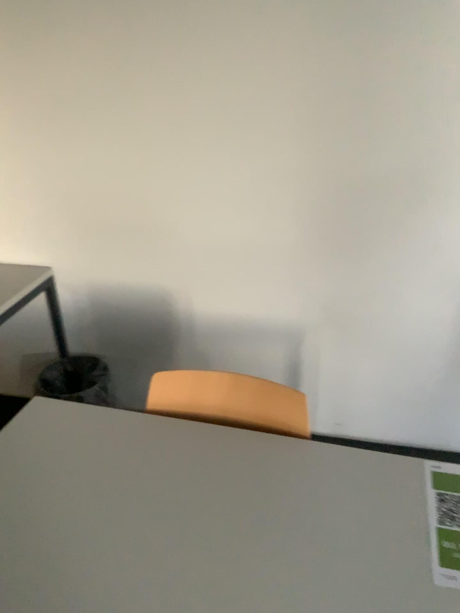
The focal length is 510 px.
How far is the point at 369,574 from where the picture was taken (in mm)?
874

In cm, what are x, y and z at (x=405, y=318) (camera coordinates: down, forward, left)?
(7, 192, -66)

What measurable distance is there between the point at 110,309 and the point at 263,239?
0.75m

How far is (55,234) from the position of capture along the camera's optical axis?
2.10 metres

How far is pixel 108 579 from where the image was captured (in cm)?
88

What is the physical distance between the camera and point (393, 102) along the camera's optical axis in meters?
1.60

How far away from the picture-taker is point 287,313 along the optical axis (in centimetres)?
202

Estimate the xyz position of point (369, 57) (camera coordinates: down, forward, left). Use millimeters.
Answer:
(-738, 1564, -426)

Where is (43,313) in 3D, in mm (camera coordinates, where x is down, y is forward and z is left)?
(63, 2316, 838)

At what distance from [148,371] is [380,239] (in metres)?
1.15

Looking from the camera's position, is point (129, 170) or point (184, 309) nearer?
point (129, 170)

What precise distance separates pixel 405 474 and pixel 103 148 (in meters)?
1.48

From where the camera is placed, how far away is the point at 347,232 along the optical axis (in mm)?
1822

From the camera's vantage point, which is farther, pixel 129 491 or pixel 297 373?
pixel 297 373

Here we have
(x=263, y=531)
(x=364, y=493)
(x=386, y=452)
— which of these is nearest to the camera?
(x=263, y=531)

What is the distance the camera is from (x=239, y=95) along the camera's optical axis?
1695mm

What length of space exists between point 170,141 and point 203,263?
472 millimetres

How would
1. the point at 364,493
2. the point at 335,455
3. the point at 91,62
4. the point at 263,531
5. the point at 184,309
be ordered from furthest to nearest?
the point at 184,309 → the point at 91,62 → the point at 335,455 → the point at 364,493 → the point at 263,531

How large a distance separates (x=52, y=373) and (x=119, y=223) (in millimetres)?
830

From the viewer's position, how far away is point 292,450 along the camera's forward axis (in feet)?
3.76

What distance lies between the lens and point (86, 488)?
1057 mm

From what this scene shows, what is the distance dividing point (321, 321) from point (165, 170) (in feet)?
2.69

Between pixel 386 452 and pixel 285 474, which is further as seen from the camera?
pixel 386 452
